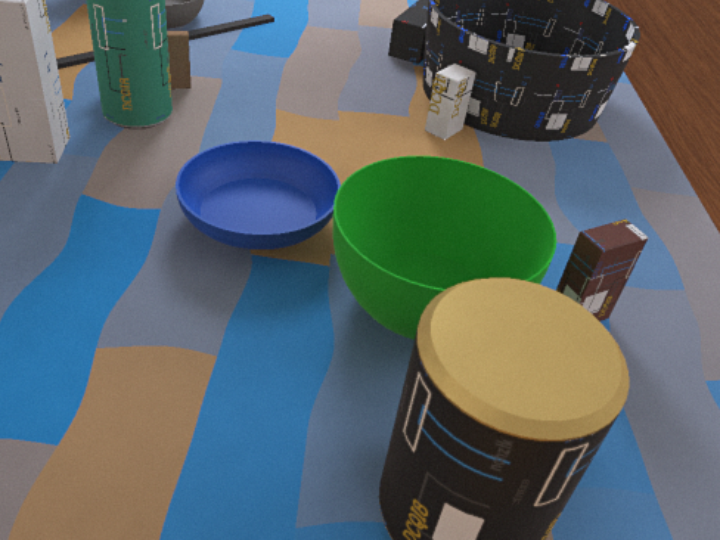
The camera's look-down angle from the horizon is 41 degrees.
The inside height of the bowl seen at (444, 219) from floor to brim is 5.8 centimetres.
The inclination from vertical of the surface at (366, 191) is 8 degrees.
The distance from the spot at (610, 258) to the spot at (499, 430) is 18.9 centimetres.
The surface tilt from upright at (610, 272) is 0 degrees.
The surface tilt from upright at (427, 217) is 27 degrees.
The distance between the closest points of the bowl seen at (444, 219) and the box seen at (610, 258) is 1.4 centimetres.
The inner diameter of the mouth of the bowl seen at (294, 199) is 10.0 centimetres.
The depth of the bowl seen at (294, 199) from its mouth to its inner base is 2.2 centimetres.
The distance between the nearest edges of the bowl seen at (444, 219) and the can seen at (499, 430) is 3.6 centimetres.
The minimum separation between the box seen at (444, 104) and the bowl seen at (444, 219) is 13.4 centimetres.
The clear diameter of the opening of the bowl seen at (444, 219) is 11.7 centimetres.
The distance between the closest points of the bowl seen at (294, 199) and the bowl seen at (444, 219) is 1.7 centimetres.
